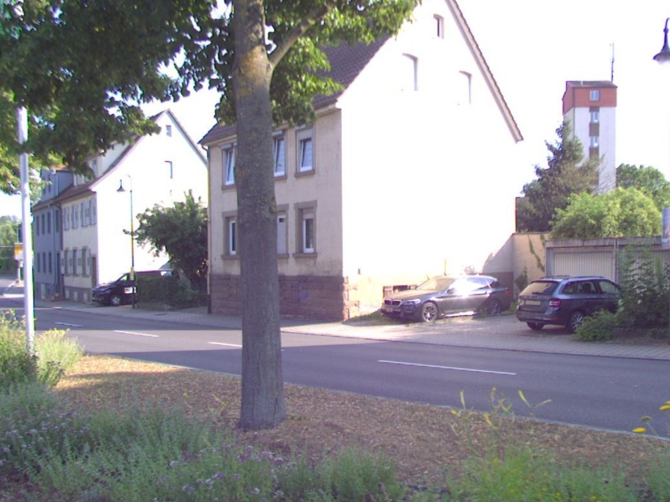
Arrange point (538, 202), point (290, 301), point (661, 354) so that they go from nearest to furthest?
point (661, 354)
point (290, 301)
point (538, 202)

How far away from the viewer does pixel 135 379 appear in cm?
977

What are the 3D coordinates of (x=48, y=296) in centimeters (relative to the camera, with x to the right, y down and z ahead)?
(-2183, 343, 5101)

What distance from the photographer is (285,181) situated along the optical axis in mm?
23935

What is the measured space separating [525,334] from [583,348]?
2.88 m

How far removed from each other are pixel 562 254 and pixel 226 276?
13.6 metres

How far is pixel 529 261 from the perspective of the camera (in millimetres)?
26481

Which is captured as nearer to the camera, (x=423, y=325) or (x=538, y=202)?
(x=423, y=325)

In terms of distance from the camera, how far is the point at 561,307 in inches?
637

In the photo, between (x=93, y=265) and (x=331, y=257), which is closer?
(x=331, y=257)

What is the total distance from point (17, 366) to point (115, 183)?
3494 centimetres

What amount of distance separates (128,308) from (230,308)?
1366 cm

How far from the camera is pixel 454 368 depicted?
1138 cm

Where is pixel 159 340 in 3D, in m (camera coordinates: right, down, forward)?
(-4.97, 2.50, 18.67)

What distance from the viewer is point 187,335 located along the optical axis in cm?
2073

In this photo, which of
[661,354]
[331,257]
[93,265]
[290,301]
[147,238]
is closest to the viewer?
[661,354]

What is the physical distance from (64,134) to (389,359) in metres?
8.59

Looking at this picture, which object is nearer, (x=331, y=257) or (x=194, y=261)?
(x=331, y=257)

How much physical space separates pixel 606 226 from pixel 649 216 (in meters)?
2.27

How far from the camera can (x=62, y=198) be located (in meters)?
47.4

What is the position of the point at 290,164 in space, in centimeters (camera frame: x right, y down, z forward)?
(-158, -305, 2372)

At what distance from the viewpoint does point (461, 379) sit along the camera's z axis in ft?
32.6

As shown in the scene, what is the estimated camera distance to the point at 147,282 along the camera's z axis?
3361 centimetres
